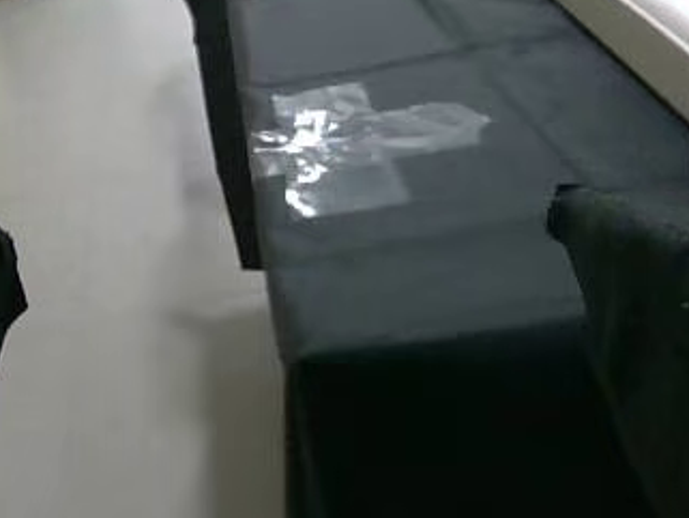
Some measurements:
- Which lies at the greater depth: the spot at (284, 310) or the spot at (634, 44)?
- The spot at (634, 44).
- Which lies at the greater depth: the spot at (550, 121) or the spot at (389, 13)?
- The spot at (389, 13).
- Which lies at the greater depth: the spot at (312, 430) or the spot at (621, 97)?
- The spot at (621, 97).
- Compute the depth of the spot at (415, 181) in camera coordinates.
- I'd say 42.4 centimeters.
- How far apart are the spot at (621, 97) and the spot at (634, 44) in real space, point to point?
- Somewhere around 4.1 centimeters.
